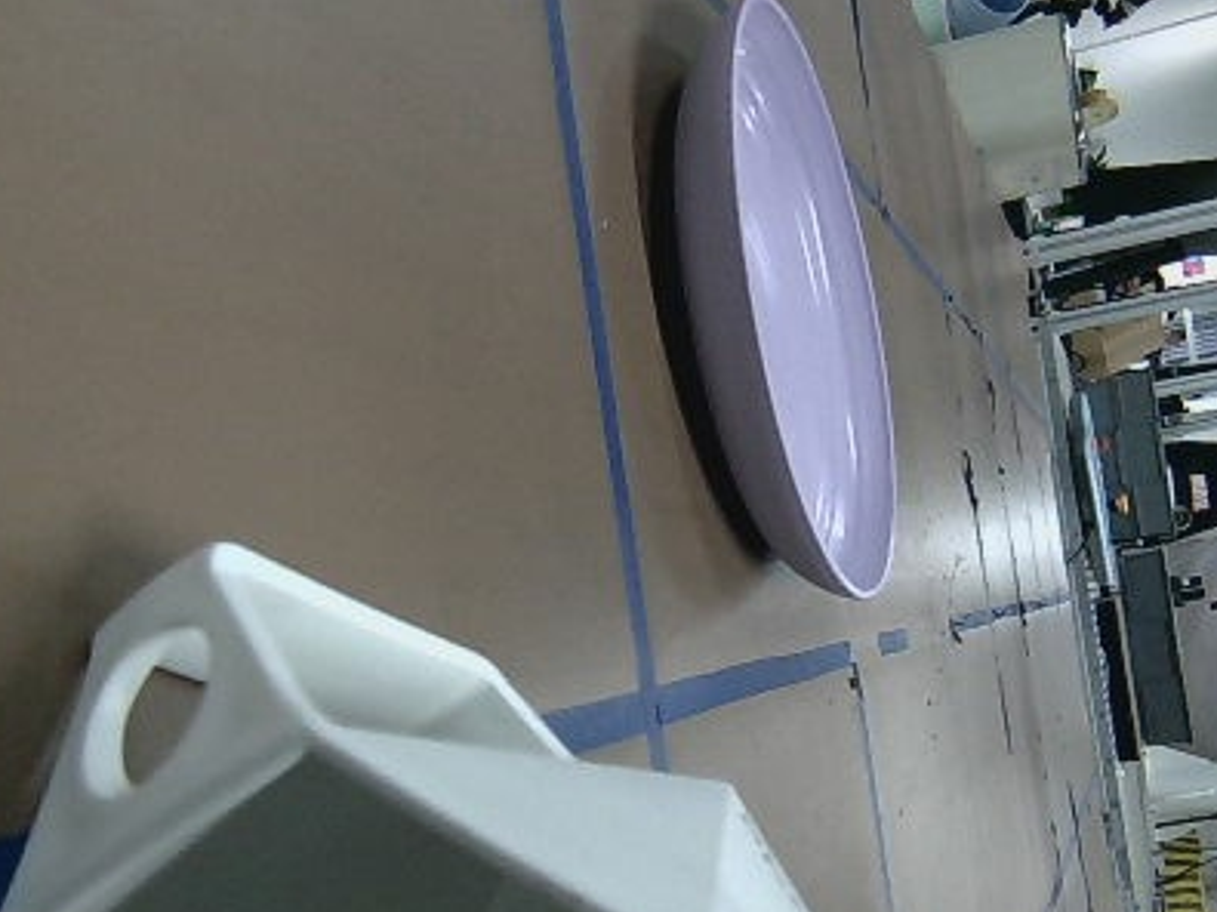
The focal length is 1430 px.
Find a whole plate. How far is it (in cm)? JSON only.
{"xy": [774, 251], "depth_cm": 51.0}
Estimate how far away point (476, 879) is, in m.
0.13
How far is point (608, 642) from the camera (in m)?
0.32
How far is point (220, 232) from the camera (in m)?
0.21
